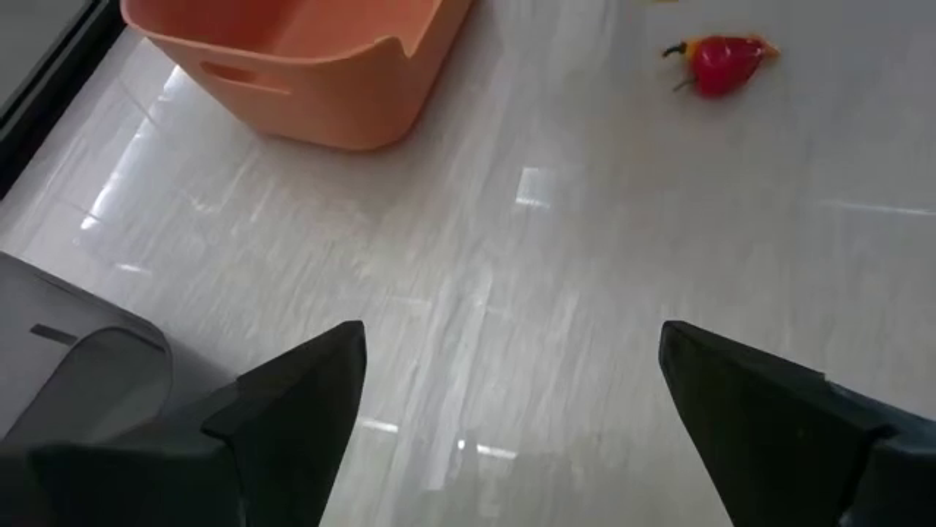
Am I to the right of the red pepper at (726,57), meaning I should slide left?
A) No
B) Yes
A)
Please give the horizontal and the vertical move that line up the jaws with the shallow orange plastic bin at (316,66).
A) left by 75 millimeters, then up by 67 millimeters
B) left by 75 millimeters, then down by 67 millimeters
C) right by 75 millimeters, then down by 67 millimeters
D) right by 75 millimeters, then up by 67 millimeters
A)
how far up or down should you move the gripper, in its own frame, to line up on the red pepper at (726,57)?
A) up by 75 millimeters
B) down by 75 millimeters
A)
How far does the red pepper at (726,57) lie from the point of view of this shot?
A) 177 millimeters
B) 248 millimeters
B)
